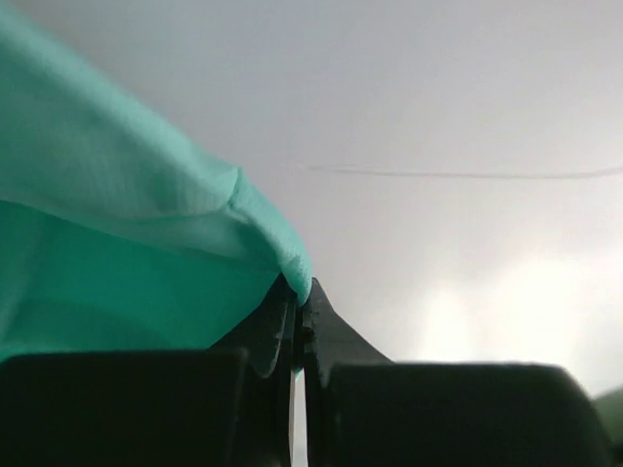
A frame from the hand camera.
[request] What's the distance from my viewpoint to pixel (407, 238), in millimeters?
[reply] 301
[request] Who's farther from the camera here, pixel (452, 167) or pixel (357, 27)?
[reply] pixel (452, 167)
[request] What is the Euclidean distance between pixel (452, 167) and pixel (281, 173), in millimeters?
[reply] 101
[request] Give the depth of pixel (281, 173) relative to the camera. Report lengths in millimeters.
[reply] 246
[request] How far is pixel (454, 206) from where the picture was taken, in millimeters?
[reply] 277
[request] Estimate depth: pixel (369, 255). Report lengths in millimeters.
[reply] 313
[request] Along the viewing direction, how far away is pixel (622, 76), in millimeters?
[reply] 209
